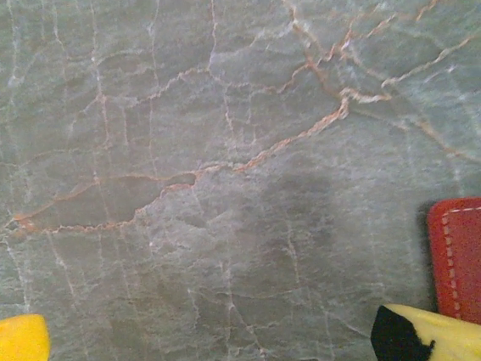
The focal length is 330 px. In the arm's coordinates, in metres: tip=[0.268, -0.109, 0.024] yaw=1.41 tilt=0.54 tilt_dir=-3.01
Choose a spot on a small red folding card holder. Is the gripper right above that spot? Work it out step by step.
Small red folding card holder: at (453, 218)
Going straight down, the gripper lands at: (218, 306)
Gap right in the image: about 0.067 m
Gap up in the image: about 0.028 m
Image right, in the arm's axes = (cos(yaw), sin(yaw)) = (cos(1.41), sin(1.41)) = (0.160, 0.987)
Image up, in the arm's axes = (-sin(yaw), cos(yaw)) = (-0.987, 0.160)
Move = gap right * image right + gap up * image up = 0.067 * (0.160, 0.987) + 0.028 * (-0.987, 0.160) = (-0.017, 0.071) m
Target = tip + move = (0.268, -0.109) + (-0.017, 0.071) = (0.251, -0.038) m
Length of the move = sqrt((-0.017)^2 + 0.071^2) = 0.073 m
Lined up (within 0.02 m)? 0.073 >= 0.02, so no
